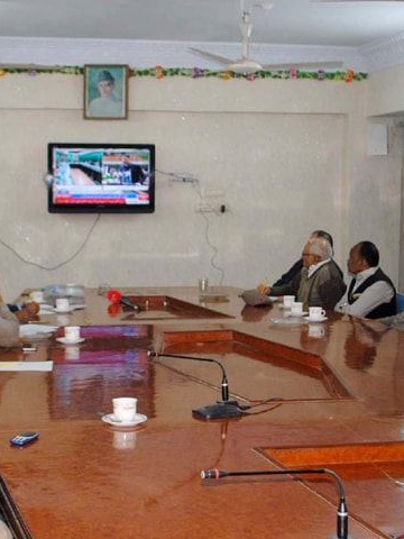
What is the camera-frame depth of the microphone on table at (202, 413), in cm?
254.0
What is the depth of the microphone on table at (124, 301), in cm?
563.7
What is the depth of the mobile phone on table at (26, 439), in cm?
225.8
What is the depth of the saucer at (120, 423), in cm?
242.0
